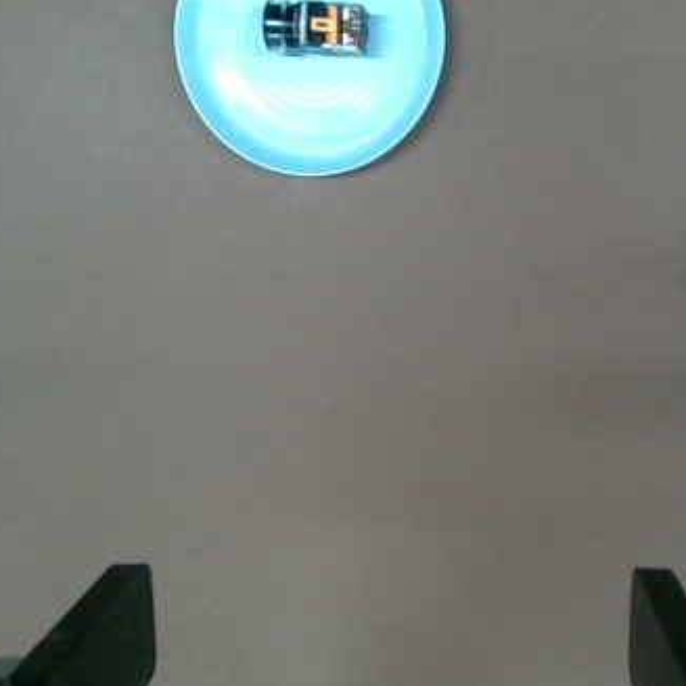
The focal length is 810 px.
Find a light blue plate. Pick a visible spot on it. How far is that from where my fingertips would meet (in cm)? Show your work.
Where the fingertips would meet: at (392, 612), depth ≈ 16.4 cm
Light blue plate: at (295, 113), depth ≈ 57.2 cm
Forward = object depth - fingertip depth = 57.2 - 16.4 = 40.8 cm
Right of the fingertips ≈ -9.4 cm
Down from the fingertips ≈ -19.8 cm
Straight-line distance = sqrt(forward^2 + right^2 + down^2) = sqrt(40.8^2 + (-9.4)^2 + (-19.8)^2) = 46.3 cm
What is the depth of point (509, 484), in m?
0.619
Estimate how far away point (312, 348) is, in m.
0.608
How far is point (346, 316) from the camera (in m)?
0.602
